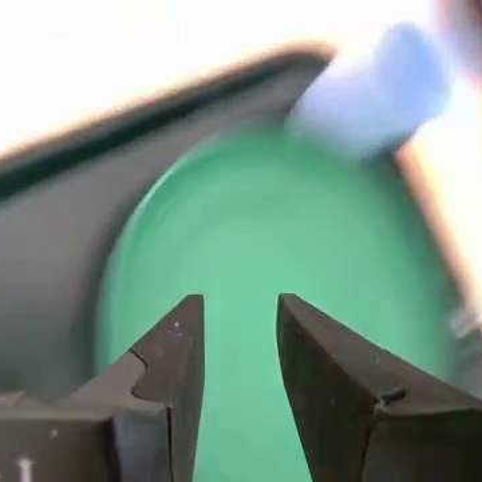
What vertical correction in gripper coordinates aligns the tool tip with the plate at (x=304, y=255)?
6.0 centimeters down
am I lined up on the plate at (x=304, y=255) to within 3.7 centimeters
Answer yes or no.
no
